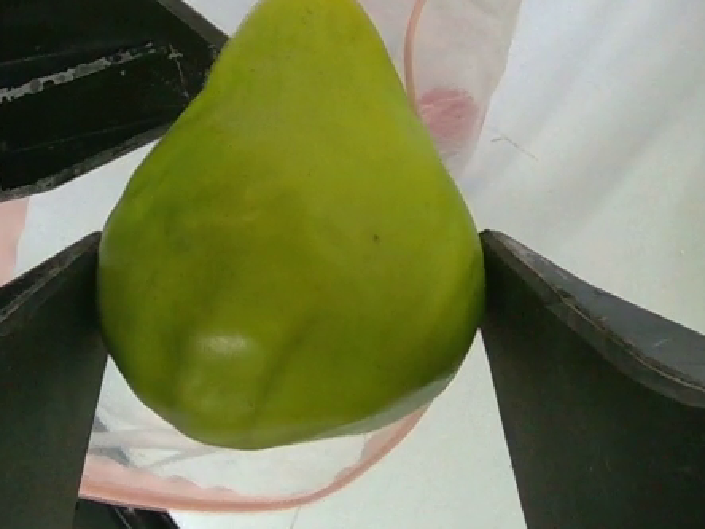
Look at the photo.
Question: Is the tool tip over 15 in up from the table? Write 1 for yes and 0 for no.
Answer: 0

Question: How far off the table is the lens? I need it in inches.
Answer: 15.9 in

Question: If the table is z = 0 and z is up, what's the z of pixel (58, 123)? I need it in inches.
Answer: 11.5 in

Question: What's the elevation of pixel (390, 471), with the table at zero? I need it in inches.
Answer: 0.0 in

